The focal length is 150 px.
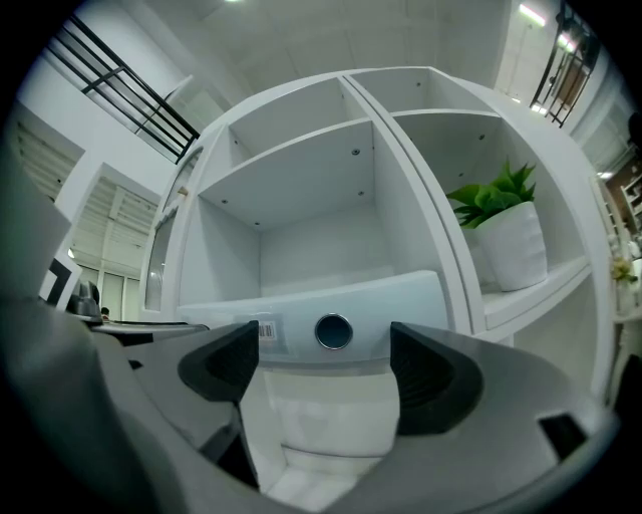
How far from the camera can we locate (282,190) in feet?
1.092

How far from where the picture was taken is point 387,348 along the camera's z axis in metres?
0.119

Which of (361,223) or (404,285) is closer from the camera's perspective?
(404,285)

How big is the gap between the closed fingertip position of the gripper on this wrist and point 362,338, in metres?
0.045

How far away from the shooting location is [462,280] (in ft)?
0.355

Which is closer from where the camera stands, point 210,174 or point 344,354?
point 344,354

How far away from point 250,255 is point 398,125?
0.475 meters

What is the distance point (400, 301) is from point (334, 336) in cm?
6.3

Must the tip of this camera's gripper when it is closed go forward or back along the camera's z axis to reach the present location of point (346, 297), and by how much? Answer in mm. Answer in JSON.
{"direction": "forward", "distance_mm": 20}

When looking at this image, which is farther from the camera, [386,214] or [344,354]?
[386,214]

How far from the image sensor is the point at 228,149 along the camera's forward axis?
1.304 feet

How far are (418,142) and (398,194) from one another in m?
0.154

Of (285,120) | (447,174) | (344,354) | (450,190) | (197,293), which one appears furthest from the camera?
(285,120)

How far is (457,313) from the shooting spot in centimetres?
10.2

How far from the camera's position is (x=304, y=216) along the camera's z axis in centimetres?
44.7

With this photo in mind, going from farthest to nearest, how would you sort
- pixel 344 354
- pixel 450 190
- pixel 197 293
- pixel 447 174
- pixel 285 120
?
pixel 285 120 → pixel 450 190 → pixel 447 174 → pixel 197 293 → pixel 344 354

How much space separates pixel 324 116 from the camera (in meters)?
0.422

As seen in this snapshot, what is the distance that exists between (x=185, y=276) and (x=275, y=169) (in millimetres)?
277

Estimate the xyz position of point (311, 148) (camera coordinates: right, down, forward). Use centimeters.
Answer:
(-2.2, -18.6, 24.0)

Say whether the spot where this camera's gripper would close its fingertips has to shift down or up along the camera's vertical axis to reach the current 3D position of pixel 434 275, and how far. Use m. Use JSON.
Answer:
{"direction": "up", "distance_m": 0.033}

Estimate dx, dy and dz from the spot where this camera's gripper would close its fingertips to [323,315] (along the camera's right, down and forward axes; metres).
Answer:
(0.007, 0.002, 0.020)

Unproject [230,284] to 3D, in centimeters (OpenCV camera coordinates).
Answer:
(-23.5, 8.1, 34.3)

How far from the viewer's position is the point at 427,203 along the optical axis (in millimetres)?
136

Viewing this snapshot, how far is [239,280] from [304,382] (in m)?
0.332

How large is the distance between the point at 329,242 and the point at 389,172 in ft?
0.826

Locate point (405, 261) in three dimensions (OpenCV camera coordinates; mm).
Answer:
(140, 15, 240)

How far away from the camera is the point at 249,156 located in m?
0.512
